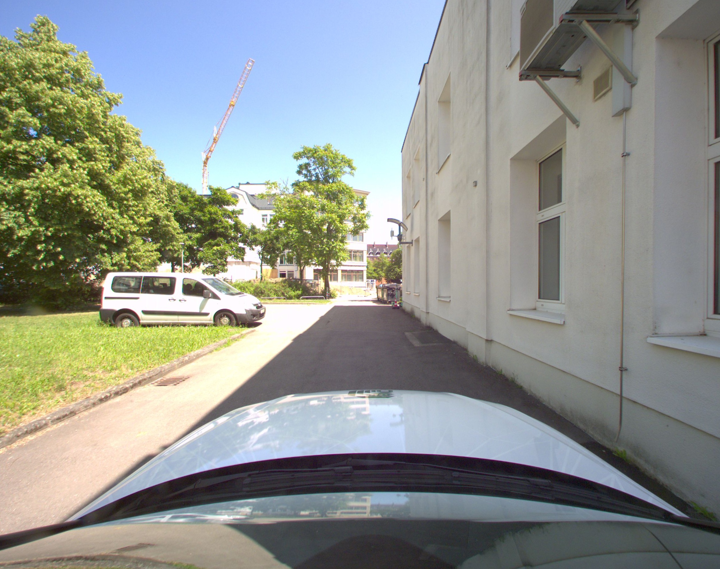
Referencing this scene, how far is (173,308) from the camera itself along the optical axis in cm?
904

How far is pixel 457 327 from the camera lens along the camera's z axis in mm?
6373

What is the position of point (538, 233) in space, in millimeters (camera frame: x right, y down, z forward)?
(2680, -760, 4061)

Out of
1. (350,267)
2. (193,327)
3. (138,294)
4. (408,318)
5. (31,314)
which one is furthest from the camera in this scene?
(350,267)

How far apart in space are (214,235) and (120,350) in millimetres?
23892

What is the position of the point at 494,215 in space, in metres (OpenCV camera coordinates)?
(2.26, -1.13, 4.53)

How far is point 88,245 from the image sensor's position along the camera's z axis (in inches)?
546

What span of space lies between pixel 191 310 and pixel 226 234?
1739 cm

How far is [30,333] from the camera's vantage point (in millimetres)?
7009

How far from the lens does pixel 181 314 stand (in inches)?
360

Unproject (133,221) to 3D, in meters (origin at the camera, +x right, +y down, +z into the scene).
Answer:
(-12.09, -3.34, 15.15)

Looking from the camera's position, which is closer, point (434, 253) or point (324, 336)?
point (324, 336)

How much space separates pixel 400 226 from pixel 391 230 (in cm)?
263

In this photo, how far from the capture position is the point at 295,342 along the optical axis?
714cm

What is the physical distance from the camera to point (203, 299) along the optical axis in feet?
29.9

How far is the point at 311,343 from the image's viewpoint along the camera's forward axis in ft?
23.0

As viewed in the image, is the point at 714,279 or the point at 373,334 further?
the point at 373,334

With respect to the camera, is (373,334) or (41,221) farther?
(41,221)

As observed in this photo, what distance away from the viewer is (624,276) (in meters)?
2.27

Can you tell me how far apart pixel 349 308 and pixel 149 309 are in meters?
9.37

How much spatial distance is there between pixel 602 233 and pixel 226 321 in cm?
955

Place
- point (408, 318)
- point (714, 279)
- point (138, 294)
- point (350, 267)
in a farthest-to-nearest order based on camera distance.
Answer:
point (350, 267)
point (408, 318)
point (138, 294)
point (714, 279)

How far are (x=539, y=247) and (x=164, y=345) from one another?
7546mm
